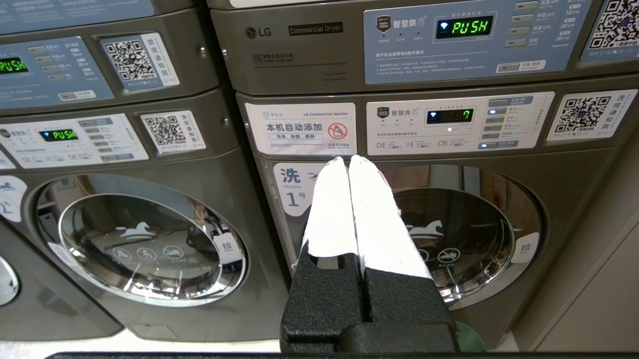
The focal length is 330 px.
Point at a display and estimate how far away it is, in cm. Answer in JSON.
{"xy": [469, 26], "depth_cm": 41.7}
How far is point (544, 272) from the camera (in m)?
0.831
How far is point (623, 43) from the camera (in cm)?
42.8
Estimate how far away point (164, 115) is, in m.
0.581
